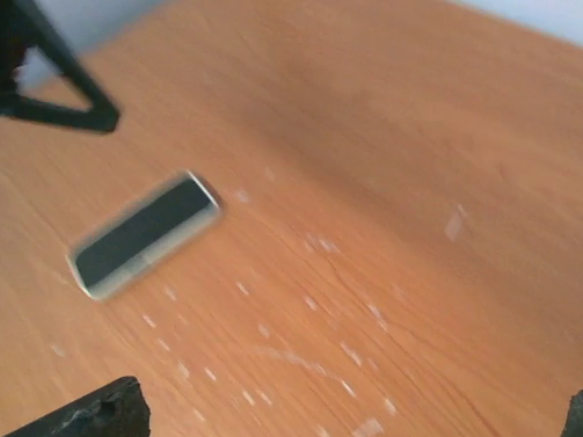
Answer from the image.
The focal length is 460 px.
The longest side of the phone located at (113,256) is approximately 15.3 cm.
